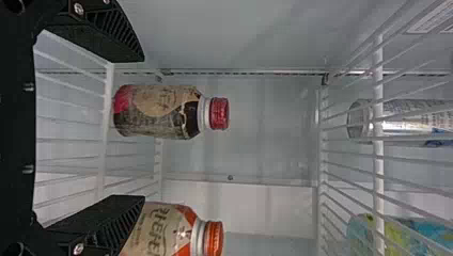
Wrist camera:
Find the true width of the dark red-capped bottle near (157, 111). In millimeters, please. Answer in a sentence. The real-world width of the dark red-capped bottle near (157, 111) is close to 59 millimeters.
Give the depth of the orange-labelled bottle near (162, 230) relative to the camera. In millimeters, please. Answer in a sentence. The distance between the camera and the orange-labelled bottle near (162, 230) comes out to 241 millimeters.
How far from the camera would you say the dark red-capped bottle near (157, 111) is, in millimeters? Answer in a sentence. The camera sees the dark red-capped bottle near (157, 111) at a depth of 248 millimeters.
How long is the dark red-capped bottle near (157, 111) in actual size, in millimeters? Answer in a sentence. Lengthwise, the dark red-capped bottle near (157, 111) comes in at around 129 millimeters.
